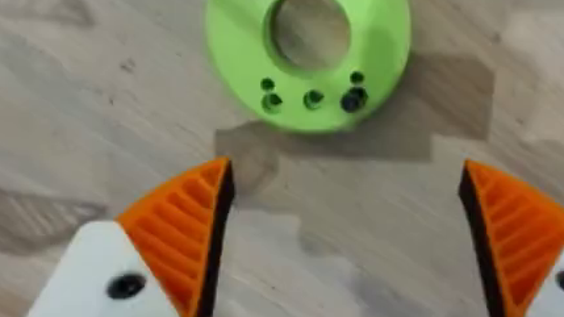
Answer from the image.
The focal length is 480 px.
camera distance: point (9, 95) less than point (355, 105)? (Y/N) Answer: N.
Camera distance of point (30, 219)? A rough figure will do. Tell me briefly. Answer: It's roughly 292 mm from the lens.
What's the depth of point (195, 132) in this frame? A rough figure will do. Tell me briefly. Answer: It's roughly 253 mm from the lens.
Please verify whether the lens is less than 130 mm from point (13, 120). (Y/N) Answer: N.
